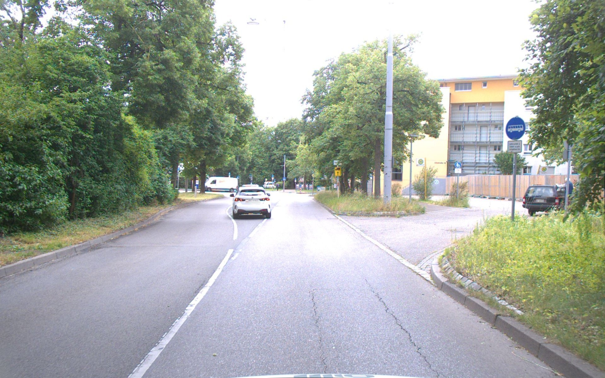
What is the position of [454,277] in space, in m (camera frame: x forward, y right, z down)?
(7.76, 2.24, 1.33)

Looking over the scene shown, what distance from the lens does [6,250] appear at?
35.7 feet

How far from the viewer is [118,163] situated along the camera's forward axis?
18.5 metres

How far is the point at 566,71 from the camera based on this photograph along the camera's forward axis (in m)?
7.15

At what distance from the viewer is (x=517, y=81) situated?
7407 millimetres

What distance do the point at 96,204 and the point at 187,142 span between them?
18.3m

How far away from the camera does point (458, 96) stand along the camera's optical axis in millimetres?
70893

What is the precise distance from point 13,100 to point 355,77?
20831 millimetres

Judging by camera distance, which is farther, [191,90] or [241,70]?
[241,70]

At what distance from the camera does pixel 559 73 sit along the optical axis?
737cm

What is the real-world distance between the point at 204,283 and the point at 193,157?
37.3 meters

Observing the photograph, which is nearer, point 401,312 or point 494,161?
point 401,312

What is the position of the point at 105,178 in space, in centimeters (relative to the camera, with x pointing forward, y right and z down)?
(1754, -696, -26)

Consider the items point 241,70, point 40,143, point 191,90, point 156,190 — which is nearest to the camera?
point 40,143

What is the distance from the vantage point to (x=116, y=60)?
61.2 feet

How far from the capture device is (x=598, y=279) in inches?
273

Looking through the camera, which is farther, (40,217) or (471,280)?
(40,217)

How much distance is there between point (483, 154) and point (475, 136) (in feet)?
8.68

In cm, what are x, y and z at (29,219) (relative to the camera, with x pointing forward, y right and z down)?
(1229, -673, 76)

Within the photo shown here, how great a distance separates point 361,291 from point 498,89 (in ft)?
218

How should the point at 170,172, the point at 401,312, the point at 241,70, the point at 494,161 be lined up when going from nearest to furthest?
the point at 401,312 → the point at 241,70 → the point at 170,172 → the point at 494,161

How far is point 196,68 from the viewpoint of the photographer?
23.1 meters

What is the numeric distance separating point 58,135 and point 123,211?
23.8 feet
